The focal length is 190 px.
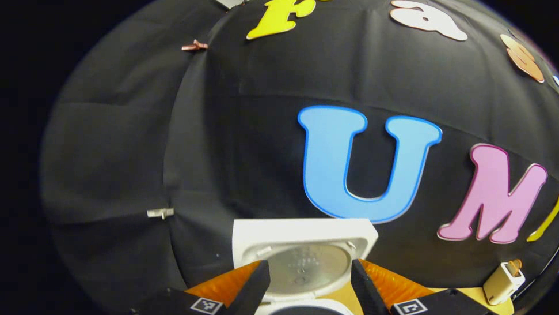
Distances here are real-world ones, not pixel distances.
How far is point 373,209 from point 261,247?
0.311m

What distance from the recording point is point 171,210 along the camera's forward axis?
58.3cm

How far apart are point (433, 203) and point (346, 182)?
232mm

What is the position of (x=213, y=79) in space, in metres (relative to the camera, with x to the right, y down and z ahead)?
(-0.259, -0.334, 0.613)

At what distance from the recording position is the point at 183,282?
1.707ft

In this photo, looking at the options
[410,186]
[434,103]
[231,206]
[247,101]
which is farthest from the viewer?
[231,206]

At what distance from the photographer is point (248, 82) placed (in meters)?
0.532

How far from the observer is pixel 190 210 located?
2.036ft

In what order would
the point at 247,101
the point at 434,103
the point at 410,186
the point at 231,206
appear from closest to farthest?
the point at 434,103
the point at 410,186
the point at 247,101
the point at 231,206

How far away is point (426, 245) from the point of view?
1.090 feet

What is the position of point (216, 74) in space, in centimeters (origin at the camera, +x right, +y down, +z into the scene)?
(-24.9, -35.4, 60.5)

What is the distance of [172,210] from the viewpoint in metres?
0.588

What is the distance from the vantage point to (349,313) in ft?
0.810

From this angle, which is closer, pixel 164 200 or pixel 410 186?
pixel 410 186

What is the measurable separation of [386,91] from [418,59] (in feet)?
0.457

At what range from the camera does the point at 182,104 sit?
60.9cm

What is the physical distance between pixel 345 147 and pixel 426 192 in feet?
0.766

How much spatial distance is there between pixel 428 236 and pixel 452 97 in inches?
16.27

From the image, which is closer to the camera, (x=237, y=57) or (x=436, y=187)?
(x=436, y=187)

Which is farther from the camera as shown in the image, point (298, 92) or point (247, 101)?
point (247, 101)

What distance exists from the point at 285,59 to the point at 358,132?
31.5cm

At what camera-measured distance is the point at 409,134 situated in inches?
12.81

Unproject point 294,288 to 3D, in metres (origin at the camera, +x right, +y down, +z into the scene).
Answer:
(0.016, 0.281, 0.271)
